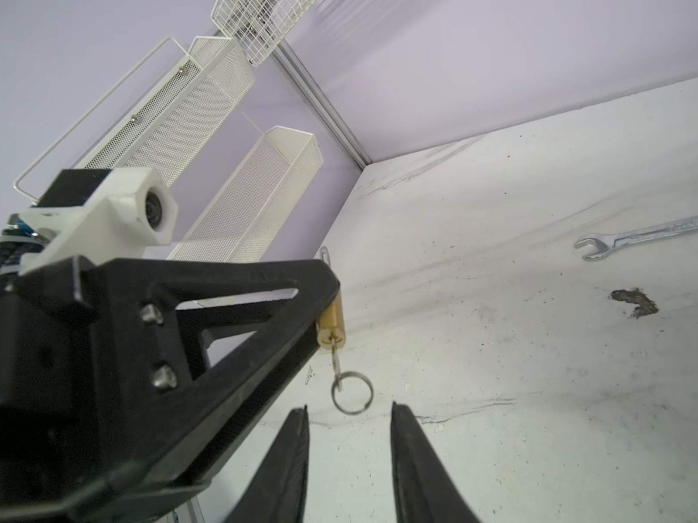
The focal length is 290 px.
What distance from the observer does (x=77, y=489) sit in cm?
6.8

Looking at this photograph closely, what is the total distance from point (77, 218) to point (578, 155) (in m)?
0.484

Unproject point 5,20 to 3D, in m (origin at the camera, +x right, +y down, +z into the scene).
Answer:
(-0.459, -0.302, 0.377)

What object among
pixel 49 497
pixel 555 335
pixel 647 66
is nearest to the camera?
pixel 49 497

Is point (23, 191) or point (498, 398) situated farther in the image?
point (23, 191)

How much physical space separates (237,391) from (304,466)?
0.093ft

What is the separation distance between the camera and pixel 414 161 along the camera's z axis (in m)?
0.610

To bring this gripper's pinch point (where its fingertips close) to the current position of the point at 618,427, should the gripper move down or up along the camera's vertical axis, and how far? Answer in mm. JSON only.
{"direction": "down", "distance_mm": 68}

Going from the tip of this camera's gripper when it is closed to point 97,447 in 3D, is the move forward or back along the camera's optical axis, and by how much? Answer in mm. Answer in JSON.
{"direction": "back", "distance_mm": 24}

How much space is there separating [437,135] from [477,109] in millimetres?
100

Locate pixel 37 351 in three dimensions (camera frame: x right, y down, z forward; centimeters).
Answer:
(-7.6, 2.1, 7.2)

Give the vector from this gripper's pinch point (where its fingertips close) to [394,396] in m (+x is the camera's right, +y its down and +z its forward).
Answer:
(0.056, 0.101, 0.257)

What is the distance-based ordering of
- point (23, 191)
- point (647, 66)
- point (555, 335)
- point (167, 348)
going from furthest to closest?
point (23, 191)
point (647, 66)
point (555, 335)
point (167, 348)

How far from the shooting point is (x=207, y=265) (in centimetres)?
11.0

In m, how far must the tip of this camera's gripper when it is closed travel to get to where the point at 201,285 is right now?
0.066

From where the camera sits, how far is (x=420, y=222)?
1.611 ft

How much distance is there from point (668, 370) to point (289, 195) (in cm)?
48.2

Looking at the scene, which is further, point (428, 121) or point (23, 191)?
point (428, 121)

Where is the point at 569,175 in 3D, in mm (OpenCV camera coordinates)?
(270, -99, 359)

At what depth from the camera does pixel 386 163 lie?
68.2 cm

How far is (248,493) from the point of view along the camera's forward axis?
6.4 cm

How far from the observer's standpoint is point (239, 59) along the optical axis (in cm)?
42.9

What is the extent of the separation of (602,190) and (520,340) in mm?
185

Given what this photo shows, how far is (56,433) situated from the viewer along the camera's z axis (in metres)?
0.074

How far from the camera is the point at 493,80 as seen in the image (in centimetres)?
46.3

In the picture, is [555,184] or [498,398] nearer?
[498,398]

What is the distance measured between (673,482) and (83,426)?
316mm
